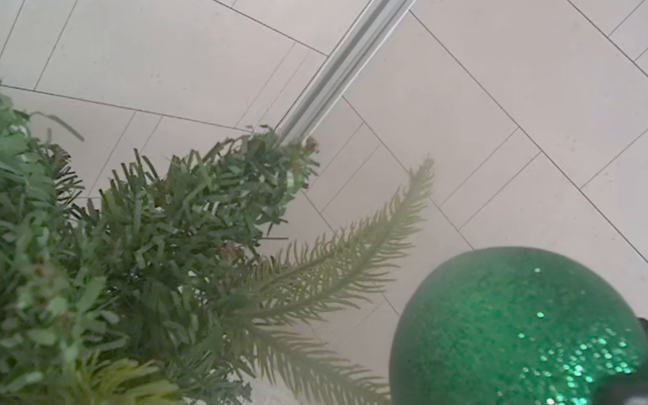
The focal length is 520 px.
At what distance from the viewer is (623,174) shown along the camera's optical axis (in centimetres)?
57.4

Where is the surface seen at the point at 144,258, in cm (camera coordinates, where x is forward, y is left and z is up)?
(14.9, 5.2, -1.6)

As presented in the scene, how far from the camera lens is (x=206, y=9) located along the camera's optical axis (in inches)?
19.78

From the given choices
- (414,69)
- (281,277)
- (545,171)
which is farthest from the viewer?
(414,69)

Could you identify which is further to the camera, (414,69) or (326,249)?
(414,69)

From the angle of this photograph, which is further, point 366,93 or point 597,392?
point 366,93

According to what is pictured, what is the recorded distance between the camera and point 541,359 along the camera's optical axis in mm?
105

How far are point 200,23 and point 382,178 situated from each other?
0.299 metres

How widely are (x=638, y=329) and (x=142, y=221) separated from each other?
0.131 m

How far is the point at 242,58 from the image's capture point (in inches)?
23.08

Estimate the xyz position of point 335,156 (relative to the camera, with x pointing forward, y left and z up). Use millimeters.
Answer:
(724, -15, 55)

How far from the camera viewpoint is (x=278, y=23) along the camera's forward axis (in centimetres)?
58.2

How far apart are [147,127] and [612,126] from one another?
0.505 meters

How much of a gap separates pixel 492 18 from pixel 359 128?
0.662 feet

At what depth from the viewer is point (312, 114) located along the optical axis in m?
0.721

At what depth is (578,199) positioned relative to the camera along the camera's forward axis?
0.593 metres

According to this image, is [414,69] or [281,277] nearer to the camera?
[281,277]

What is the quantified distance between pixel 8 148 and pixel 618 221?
601 mm

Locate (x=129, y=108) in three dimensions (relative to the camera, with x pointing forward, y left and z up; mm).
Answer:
(530, 196, 86)

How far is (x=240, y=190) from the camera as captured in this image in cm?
14.8

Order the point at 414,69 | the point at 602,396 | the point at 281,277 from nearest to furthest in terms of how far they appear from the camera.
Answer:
the point at 602,396, the point at 281,277, the point at 414,69

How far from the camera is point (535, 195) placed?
614mm

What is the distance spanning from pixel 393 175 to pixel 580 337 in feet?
1.923
